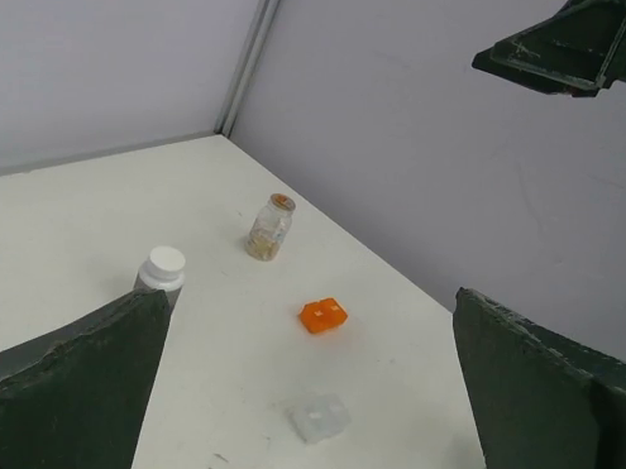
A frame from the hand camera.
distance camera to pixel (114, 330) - 11.3 cm
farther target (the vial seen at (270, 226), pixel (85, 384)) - The vial seen at (270, 226)
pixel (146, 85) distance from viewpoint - 79.1 cm
